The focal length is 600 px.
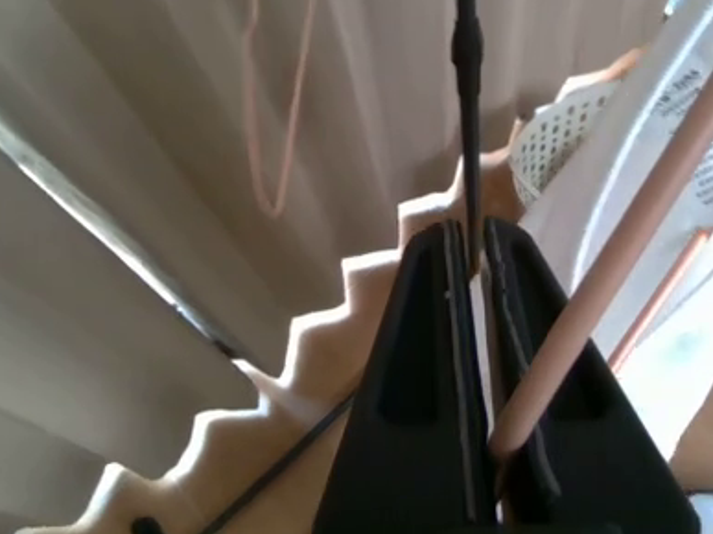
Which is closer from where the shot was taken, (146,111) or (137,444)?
(146,111)

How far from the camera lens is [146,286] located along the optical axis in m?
0.887

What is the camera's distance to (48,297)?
2.608 ft

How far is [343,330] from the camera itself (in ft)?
4.385

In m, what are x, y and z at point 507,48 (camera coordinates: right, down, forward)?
(0.270, -0.391, 1.042)

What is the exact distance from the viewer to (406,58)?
0.910m

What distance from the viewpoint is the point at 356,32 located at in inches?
32.16

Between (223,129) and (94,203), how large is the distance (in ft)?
0.586

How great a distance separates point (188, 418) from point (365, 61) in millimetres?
741

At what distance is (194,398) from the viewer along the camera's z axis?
3.751 ft

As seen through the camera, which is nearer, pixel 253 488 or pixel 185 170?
pixel 185 170

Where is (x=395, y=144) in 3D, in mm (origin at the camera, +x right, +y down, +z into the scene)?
(69, -211, 1028)

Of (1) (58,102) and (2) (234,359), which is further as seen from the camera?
(2) (234,359)

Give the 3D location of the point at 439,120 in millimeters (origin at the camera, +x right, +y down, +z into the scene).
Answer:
(150, -262, 1059)

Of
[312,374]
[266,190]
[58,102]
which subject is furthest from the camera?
[312,374]

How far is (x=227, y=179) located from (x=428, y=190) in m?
0.458

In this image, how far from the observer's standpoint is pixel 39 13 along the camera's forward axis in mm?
575

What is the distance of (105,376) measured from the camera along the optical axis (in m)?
0.958

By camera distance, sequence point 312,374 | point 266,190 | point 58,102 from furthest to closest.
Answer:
point 312,374
point 266,190
point 58,102

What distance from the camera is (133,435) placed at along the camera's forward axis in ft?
3.607

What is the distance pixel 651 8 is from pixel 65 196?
1188 mm

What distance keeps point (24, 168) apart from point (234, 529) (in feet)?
2.590

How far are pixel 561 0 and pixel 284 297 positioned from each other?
73.4cm
